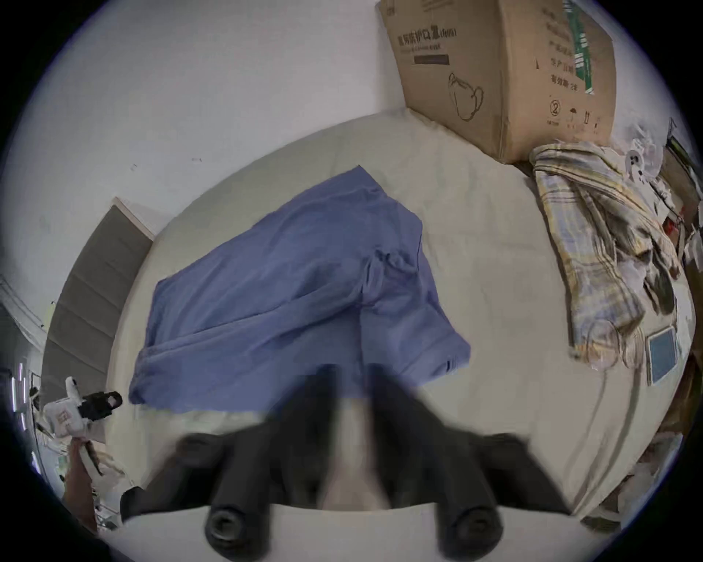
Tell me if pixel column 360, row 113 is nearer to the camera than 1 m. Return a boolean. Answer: True
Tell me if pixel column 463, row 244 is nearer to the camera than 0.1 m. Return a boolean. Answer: False
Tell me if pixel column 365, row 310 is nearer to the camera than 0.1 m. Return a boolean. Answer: False
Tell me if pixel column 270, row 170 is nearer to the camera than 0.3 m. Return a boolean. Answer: False
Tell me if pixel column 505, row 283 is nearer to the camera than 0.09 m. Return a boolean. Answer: False
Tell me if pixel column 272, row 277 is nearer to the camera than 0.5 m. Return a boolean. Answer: True
